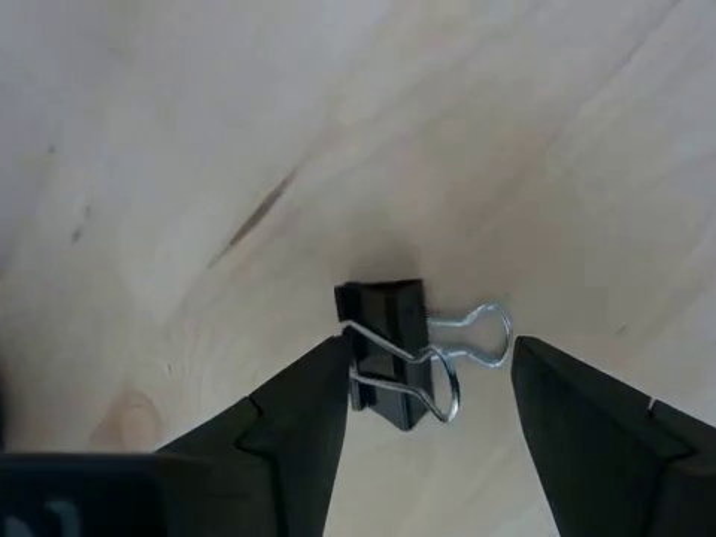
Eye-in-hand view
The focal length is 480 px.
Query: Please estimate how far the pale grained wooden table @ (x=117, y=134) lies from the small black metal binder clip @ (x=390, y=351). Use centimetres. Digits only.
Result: 8.9
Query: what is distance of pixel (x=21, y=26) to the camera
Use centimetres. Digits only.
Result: 12.5
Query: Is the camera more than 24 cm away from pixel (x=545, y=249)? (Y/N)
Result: N.
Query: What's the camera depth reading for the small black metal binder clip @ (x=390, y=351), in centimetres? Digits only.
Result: 11.3
